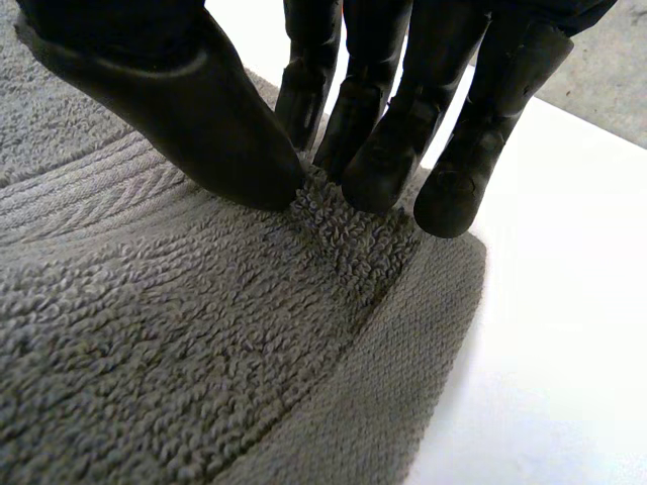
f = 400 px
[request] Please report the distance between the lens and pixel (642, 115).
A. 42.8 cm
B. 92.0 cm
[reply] A. 42.8 cm
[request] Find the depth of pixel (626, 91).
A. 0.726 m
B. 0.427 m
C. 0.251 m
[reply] B. 0.427 m
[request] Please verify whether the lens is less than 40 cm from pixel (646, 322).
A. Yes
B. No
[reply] A. Yes
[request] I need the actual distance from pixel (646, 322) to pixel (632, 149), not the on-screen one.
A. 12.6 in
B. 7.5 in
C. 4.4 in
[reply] A. 12.6 in
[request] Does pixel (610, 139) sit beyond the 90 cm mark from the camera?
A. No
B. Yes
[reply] A. No
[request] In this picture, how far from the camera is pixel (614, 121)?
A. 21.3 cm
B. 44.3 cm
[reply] B. 44.3 cm
